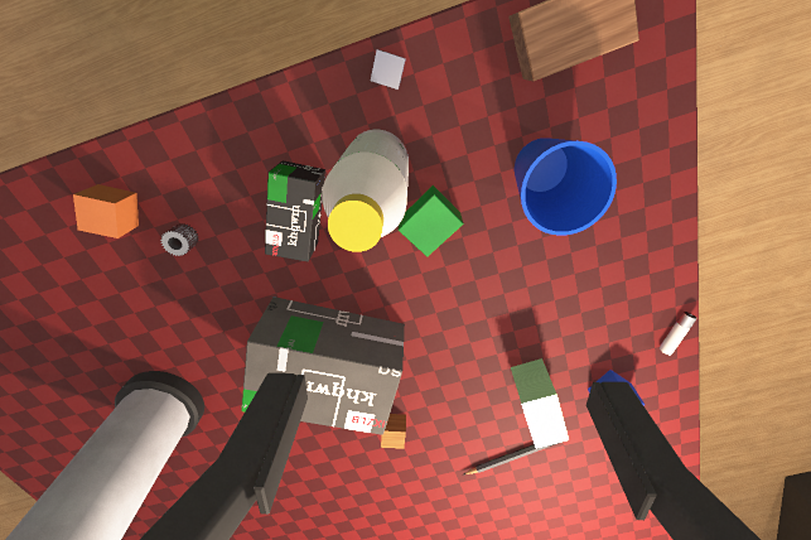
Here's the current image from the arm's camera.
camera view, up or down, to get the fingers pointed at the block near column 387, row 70 up
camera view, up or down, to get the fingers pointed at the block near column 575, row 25 up
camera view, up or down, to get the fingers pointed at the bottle up
